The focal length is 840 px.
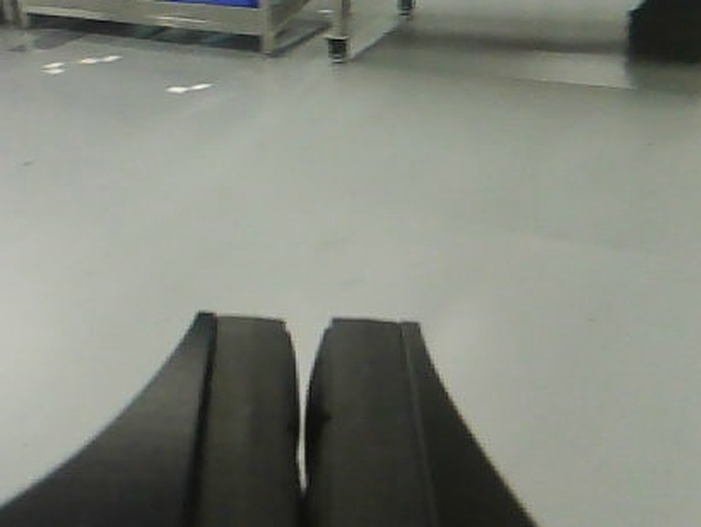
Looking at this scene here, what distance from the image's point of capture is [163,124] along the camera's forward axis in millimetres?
2483

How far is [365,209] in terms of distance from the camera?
2017 mm

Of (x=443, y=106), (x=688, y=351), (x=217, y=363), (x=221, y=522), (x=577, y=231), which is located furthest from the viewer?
(x=443, y=106)

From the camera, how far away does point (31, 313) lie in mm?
1684

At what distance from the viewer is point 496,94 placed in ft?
8.520

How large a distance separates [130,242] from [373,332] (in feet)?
6.115

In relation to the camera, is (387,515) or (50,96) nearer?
(387,515)

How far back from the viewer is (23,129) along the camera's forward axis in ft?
8.173

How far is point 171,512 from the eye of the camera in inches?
3.12

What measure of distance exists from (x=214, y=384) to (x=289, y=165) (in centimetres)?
214.6

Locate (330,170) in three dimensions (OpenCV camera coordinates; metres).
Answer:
(-0.050, -0.243, 2.191)

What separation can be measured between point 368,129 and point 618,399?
118.6 centimetres

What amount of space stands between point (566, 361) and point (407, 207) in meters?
0.613

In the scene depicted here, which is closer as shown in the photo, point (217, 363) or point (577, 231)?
point (217, 363)

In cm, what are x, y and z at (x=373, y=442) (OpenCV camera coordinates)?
(0.2, 1.9, 9.4)

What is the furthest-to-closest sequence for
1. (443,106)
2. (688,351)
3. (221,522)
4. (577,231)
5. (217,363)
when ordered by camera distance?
(443,106)
(577,231)
(688,351)
(217,363)
(221,522)

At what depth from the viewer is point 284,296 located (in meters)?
1.720

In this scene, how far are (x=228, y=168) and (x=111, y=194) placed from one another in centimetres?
31.3

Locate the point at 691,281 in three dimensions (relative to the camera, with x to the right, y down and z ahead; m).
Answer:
(0.667, 0.031, 1.740)

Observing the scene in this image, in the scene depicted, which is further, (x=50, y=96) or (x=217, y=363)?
(x=50, y=96)

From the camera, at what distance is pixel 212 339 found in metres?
0.115

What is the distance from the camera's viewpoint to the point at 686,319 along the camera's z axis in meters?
1.643

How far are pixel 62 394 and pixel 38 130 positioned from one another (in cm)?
125.4
